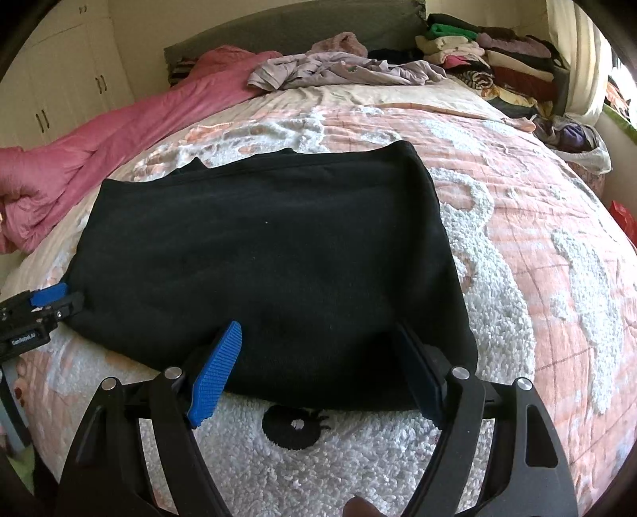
* **less depth (pixel (383, 387) vs pixel (344, 106)):** pixel (383, 387)
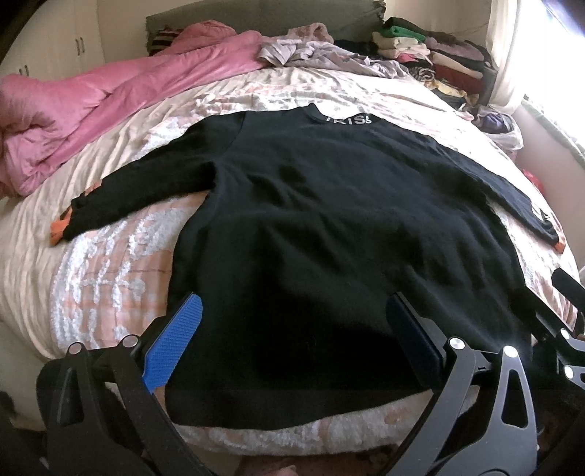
* **less depth (pixel (426, 235) vs pixel (230, 143)):** pixel (426, 235)
